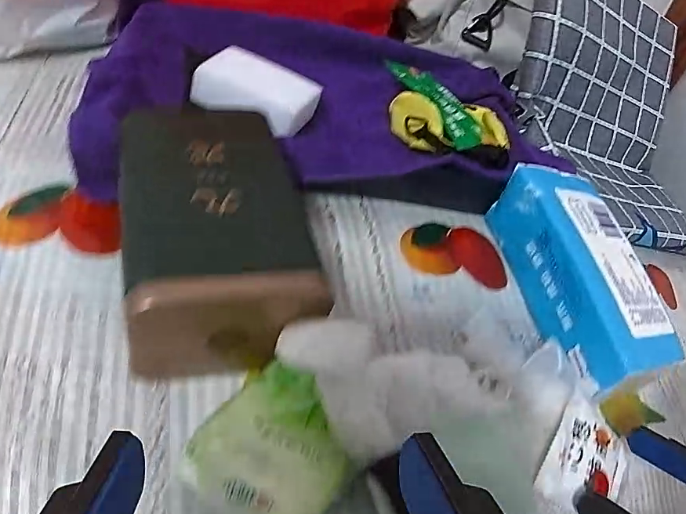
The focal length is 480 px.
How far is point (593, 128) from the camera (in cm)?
42.0
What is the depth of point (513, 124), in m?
0.40
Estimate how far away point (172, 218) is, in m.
0.18
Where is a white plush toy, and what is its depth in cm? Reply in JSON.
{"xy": [398, 392], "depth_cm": 18.6}
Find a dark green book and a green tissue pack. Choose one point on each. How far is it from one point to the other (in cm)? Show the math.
Dark green book: pixel (210, 220), depth ≈ 18.7 cm
Green tissue pack: pixel (269, 459), depth ≈ 17.5 cm
Difference across the image ≈ 9.4 cm
Depth difference = 18.7 - 17.5 = 1.2 cm
Total distance = √(difference across the image² + depth difference²) = √(9.4² + 1.2²) = 9.5 cm
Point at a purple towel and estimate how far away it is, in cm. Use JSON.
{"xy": [343, 87], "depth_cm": 37.8}
